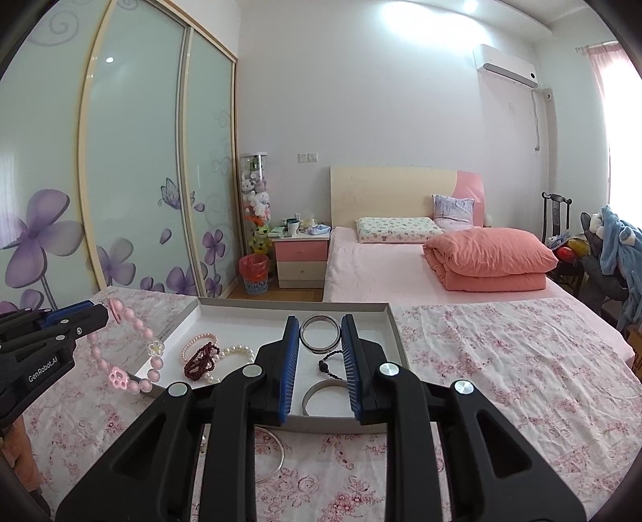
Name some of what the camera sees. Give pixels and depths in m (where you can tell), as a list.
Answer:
- silver cuff (321, 392): 0.252 m
- thin silver bangle (277, 458)
- black cord bracelet (330, 363)
- dark red bead bracelet (200, 359)
- dark bangle (318, 333)
- floral cloth (501, 361): 0.254 m

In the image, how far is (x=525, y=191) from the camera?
1965 millimetres

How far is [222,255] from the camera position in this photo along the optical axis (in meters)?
2.001

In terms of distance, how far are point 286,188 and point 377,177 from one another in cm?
83.8

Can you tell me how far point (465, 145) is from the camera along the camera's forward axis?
192.2cm

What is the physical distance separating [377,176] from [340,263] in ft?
3.397

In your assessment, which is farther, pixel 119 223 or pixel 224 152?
pixel 224 152

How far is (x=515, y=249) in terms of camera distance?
95.8 cm

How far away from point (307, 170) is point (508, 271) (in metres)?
1.817

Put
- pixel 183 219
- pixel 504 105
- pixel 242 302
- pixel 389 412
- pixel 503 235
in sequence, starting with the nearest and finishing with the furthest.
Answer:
pixel 389 412
pixel 242 302
pixel 503 235
pixel 183 219
pixel 504 105

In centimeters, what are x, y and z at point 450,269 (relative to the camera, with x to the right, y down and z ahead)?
(64.3, 4.3, 110.3)

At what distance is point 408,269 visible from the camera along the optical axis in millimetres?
1349

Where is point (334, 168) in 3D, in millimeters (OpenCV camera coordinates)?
(124, -816, 2084)

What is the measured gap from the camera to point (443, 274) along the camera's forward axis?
1190 mm

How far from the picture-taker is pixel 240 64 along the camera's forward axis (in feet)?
6.008

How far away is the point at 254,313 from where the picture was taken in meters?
0.395

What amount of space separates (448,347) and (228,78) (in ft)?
8.455

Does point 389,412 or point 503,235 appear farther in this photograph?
point 503,235
